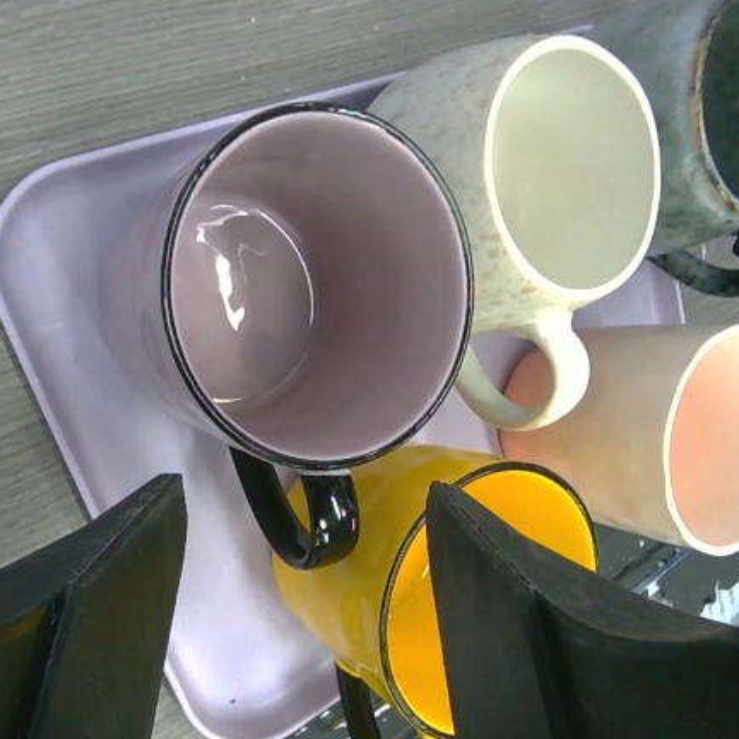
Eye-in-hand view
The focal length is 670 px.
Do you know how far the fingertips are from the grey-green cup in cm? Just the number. 24.3
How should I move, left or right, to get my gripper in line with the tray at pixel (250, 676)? left
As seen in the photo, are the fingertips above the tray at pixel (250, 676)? yes
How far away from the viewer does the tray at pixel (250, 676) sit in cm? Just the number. 26.1
